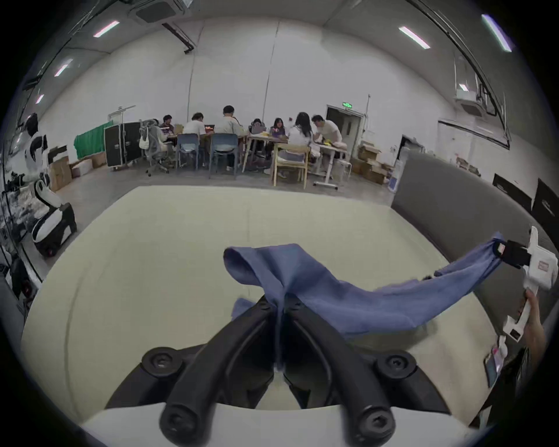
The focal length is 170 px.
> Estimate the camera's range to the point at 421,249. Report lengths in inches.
Roughly 26.8 inches.
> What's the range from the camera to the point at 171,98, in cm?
Roughly 366.8 centimetres.
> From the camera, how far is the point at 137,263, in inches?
Roughly 15.7 inches.
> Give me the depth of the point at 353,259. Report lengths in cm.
Roughly 57.3 centimetres.
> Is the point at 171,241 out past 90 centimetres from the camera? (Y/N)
N.
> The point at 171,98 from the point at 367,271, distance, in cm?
Roughly 664.4 centimetres.
